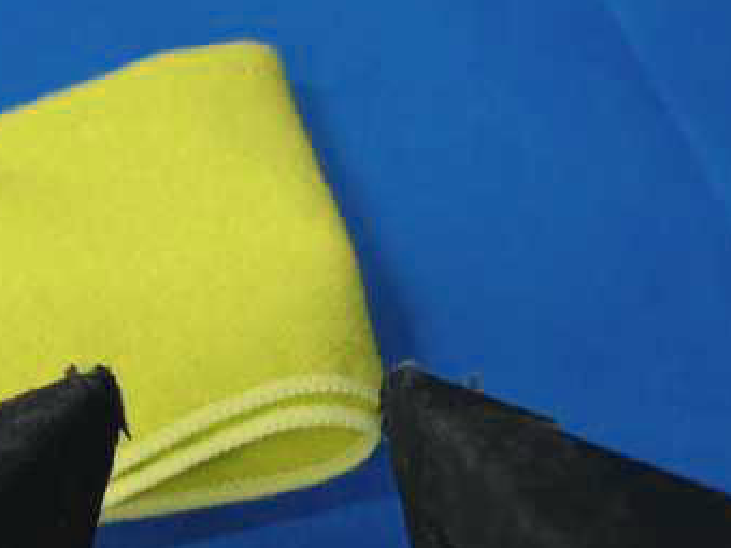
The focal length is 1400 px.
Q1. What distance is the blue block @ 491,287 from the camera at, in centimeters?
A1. not in the image

Q2. Check: the point at 213,207 nearer than 100 cm to camera?
A2. yes

Q3. Where along the depth axis is the doubled pale hem @ 254,428, counting from the camera, in centimeters?
A3. 33.9 cm

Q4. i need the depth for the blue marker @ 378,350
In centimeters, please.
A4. can't see any blue marker

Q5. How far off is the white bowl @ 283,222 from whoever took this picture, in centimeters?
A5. no white bowl in view

